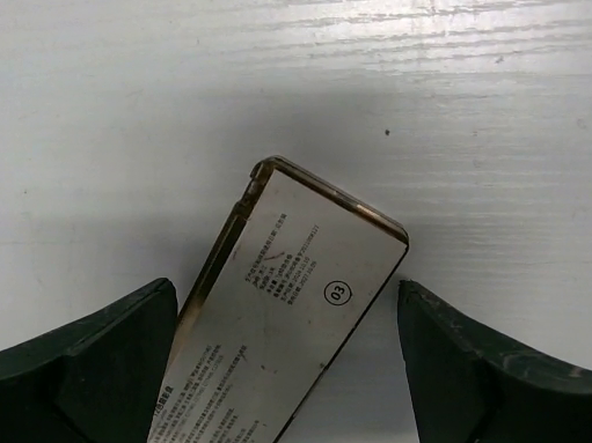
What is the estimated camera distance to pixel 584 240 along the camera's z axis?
13.9 cm

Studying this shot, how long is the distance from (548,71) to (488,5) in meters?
0.025

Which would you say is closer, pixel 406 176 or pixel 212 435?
pixel 406 176

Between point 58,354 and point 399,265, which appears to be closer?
point 58,354

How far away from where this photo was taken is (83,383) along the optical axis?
0.087 meters

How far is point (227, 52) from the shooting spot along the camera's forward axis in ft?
0.443

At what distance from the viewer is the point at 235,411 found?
0.518 ft

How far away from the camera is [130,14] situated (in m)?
0.135

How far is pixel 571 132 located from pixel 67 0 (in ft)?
0.498

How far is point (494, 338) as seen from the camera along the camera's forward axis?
9.3 cm

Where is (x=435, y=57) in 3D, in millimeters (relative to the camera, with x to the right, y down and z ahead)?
(39, -46, 129)

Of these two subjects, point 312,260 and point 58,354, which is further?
point 312,260

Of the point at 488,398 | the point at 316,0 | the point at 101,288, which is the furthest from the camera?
the point at 101,288

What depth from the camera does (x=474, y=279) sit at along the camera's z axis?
5.75 inches

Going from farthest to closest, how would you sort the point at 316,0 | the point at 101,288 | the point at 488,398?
the point at 101,288
the point at 316,0
the point at 488,398

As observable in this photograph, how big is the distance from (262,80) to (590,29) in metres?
0.091

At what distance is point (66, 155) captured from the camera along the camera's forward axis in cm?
14.9

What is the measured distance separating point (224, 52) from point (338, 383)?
0.117 metres

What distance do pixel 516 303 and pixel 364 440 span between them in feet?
0.248

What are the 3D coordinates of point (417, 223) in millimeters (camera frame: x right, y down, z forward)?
(38, 1, 143)

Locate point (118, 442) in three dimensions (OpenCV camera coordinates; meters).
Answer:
(-0.041, 0.051, 0.103)

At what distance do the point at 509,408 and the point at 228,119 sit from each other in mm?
108

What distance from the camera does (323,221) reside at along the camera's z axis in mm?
135
